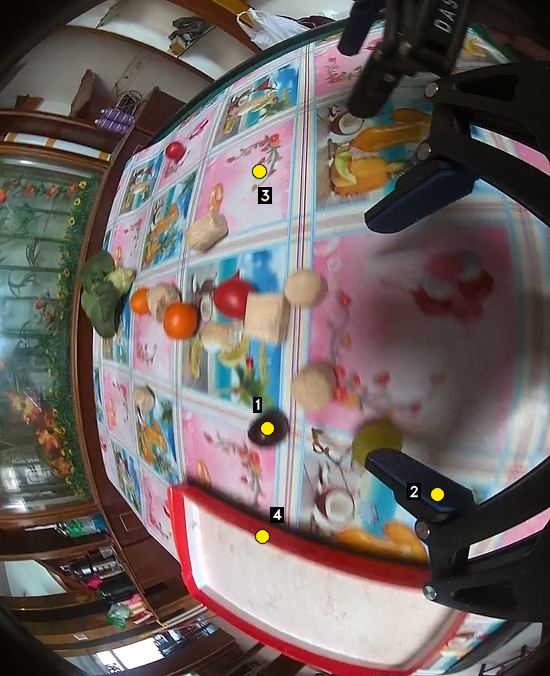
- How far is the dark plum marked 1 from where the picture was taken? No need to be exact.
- The dark plum marked 1 lies at roughly 16 cm from the camera.
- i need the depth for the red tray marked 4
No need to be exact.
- The z-distance from the camera to the red tray marked 4 is 15 cm.
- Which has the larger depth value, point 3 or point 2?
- In this photo, of point 3 and point 2, the more distant one is point 3.
